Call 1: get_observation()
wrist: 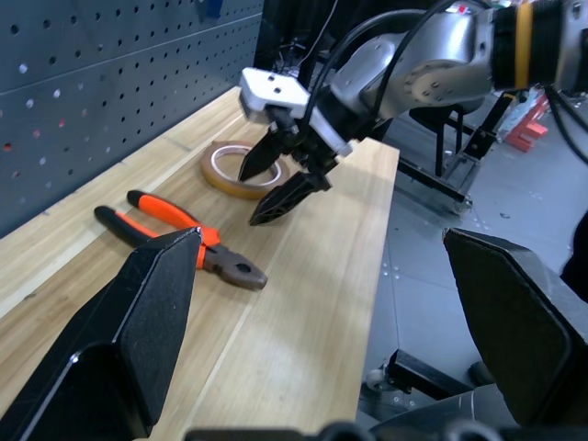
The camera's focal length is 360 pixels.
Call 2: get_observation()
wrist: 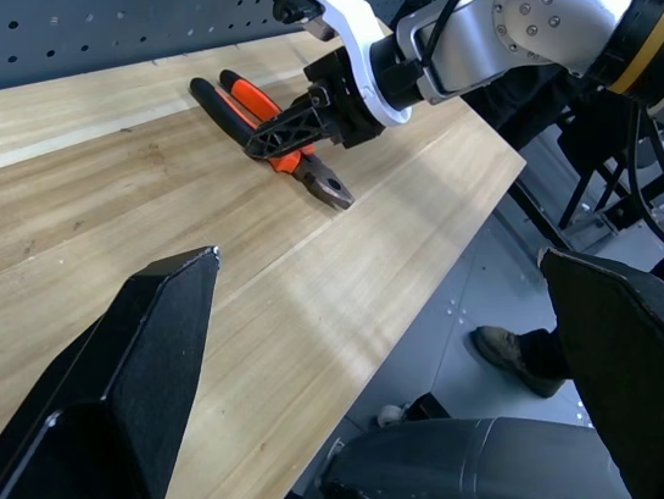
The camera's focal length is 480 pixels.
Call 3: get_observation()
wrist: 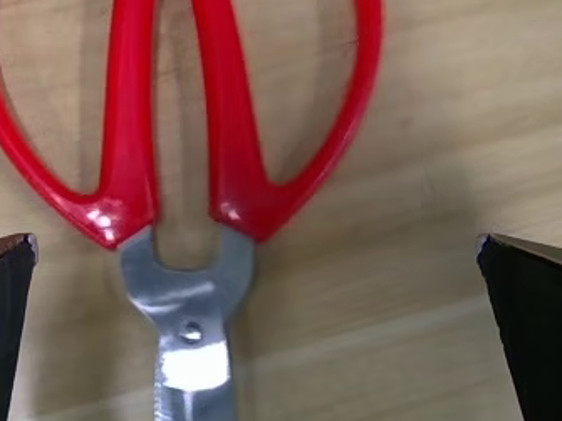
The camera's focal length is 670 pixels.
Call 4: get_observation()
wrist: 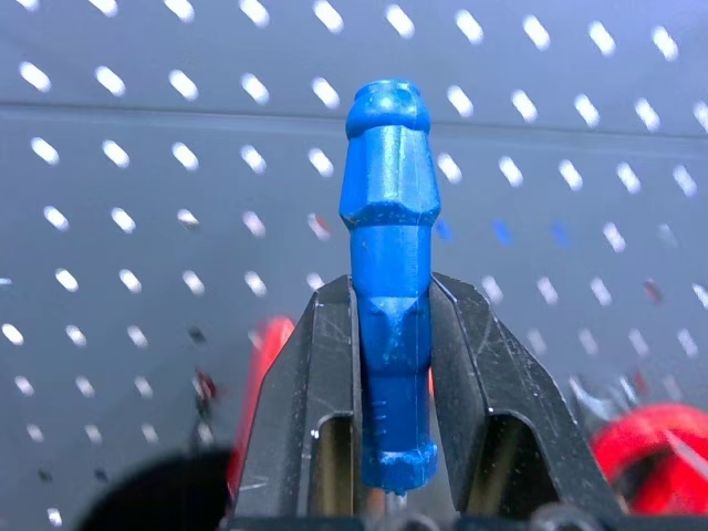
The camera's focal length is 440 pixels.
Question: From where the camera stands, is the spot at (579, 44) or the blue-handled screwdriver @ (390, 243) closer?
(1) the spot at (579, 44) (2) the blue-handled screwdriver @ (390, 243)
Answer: 2

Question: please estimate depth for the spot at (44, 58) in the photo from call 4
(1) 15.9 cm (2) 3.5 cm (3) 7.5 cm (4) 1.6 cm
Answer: 1

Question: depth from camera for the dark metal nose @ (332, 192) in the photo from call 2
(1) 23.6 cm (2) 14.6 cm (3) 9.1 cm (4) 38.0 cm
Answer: 4

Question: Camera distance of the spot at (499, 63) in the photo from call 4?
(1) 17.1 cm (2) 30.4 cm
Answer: 1

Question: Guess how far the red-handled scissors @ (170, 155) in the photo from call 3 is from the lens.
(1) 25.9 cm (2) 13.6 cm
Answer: 2

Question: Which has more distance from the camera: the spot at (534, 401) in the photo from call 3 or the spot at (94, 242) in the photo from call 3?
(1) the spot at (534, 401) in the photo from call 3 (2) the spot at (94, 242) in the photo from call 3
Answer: 2

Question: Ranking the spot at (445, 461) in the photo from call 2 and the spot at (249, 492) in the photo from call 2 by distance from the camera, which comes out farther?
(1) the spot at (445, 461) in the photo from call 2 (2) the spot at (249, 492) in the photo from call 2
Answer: 1

